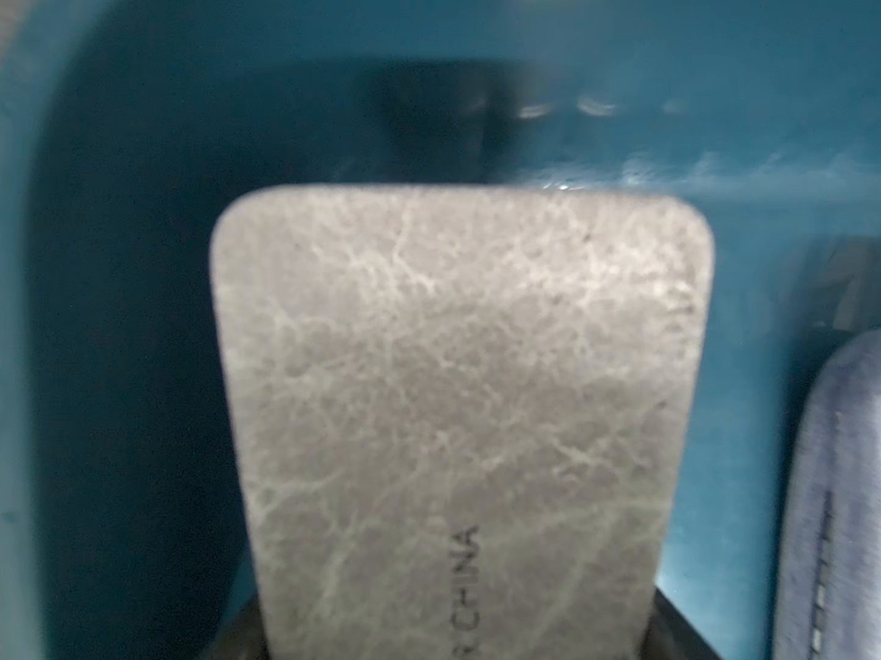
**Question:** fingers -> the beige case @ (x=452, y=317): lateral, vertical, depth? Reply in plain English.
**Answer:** To touch the beige case, the robot must shift its gripper 0.1 cm to the right, 6.7 cm up and 1.0 cm back.

